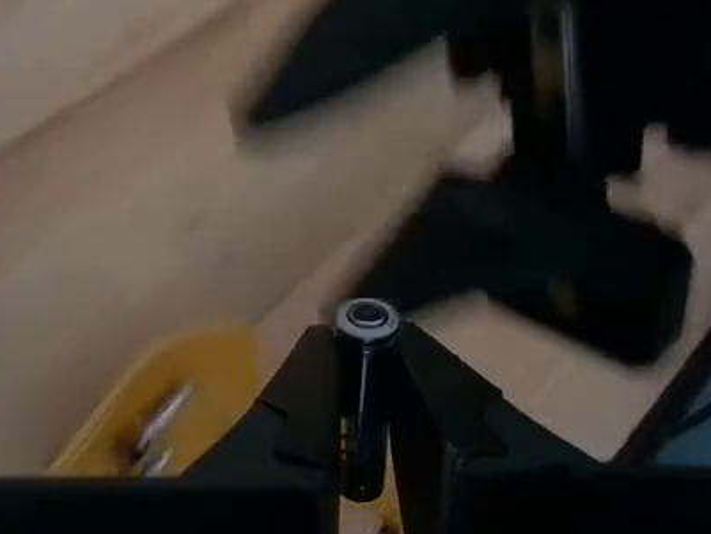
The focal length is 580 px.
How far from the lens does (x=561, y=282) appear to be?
148 mm

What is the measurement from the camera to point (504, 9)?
103 millimetres

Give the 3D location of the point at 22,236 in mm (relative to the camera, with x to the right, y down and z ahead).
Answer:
(-151, -14, 245)

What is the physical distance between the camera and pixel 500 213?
14.7 cm

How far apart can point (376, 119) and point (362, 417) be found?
9.91 inches

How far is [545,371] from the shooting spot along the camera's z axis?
13.43 inches

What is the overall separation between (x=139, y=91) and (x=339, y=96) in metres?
0.215

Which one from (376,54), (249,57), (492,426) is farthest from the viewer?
(249,57)

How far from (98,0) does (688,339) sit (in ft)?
1.306

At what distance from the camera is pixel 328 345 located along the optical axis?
0.311 ft

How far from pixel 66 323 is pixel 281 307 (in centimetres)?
10.1

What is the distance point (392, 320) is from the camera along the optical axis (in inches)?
3.81

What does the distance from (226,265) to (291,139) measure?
0.076 m

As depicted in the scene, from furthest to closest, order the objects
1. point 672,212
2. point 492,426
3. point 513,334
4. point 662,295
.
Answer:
point 672,212 > point 513,334 > point 662,295 > point 492,426

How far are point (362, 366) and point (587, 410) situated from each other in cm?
29.7

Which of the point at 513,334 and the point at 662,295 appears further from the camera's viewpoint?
the point at 513,334

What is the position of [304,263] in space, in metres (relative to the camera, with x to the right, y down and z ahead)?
(-0.027, -0.002, 0.295)

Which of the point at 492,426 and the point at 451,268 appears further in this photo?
the point at 451,268

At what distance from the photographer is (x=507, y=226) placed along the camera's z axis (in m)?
0.142

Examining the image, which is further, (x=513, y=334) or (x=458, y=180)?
(x=513, y=334)

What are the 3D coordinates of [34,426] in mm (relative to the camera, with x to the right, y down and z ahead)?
(-140, 70, 238)

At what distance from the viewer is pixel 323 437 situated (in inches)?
2.57

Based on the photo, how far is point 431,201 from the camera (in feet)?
0.510
